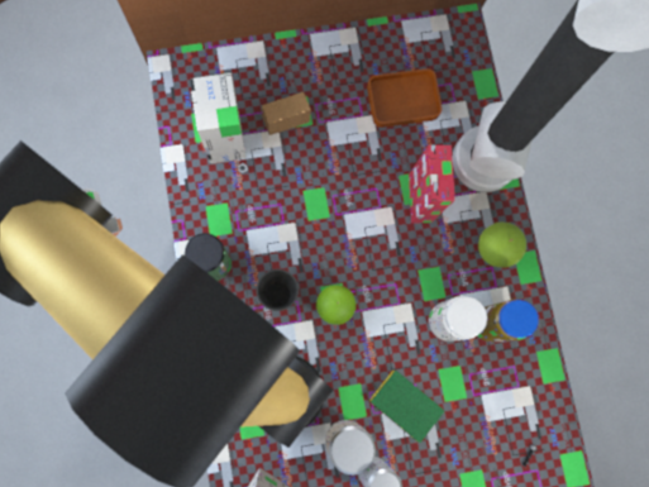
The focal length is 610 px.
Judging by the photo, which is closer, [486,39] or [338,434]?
[338,434]

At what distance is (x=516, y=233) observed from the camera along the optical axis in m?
1.074

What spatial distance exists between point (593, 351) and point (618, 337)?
0.095 metres

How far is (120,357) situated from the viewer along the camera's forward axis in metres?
0.348

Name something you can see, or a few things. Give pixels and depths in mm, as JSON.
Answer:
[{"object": "cup", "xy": [277, 290], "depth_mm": 1096}, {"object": "box", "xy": [218, 118], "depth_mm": 978}, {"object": "sponge", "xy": [406, 406], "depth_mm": 1052}, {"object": "tray", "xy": [404, 98], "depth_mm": 1183}]

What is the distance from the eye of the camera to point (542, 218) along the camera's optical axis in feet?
6.789

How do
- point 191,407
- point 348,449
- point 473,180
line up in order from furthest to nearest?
point 473,180, point 348,449, point 191,407

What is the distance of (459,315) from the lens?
3.248 feet

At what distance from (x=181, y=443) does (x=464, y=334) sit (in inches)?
28.12

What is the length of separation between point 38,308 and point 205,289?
1.777 meters

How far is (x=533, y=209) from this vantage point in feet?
6.802

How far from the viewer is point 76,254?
433 mm

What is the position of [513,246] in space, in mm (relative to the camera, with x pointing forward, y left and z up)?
(1066, -327, -5)

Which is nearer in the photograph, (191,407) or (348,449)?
(191,407)

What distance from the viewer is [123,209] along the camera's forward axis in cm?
198.4

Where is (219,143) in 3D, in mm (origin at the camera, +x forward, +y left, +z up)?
(1045, 181, 171)

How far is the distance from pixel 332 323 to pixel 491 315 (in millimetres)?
268

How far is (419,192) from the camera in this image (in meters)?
1.070
